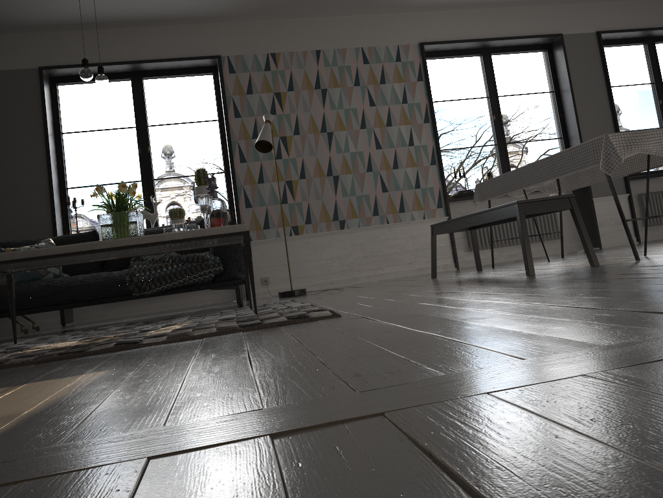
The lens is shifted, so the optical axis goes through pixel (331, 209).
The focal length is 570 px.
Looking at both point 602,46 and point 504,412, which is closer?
point 504,412

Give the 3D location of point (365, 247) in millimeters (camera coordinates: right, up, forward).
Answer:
(368, -407, 6210)

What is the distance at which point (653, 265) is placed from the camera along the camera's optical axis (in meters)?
2.88

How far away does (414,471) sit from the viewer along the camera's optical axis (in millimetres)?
582

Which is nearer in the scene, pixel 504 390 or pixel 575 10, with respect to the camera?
pixel 504 390

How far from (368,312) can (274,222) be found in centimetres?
377

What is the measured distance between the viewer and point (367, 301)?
318 cm

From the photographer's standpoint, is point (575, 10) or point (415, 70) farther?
point (575, 10)

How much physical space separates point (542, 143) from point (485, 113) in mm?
4744

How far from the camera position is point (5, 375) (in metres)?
1.96

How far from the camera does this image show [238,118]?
20.2 feet

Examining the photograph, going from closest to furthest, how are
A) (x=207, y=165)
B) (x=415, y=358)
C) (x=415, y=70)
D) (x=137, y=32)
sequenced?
1. (x=415, y=358)
2. (x=137, y=32)
3. (x=415, y=70)
4. (x=207, y=165)

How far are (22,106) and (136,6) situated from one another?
5.03 feet

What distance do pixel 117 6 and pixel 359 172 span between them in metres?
2.95

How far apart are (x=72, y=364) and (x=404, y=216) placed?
4.68 metres

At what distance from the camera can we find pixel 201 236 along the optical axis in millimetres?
3029

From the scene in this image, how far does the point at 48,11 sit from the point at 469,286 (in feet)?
15.7

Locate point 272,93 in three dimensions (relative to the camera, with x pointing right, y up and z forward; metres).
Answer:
(-0.65, 1.26, 6.24)

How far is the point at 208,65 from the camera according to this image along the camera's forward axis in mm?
6312

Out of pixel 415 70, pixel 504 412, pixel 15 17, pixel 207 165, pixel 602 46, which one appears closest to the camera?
pixel 504 412

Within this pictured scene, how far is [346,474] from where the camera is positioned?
0.60 m

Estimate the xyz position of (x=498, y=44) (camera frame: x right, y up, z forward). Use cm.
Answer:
(202, 199, 690)

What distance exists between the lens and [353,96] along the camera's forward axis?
21.0 ft
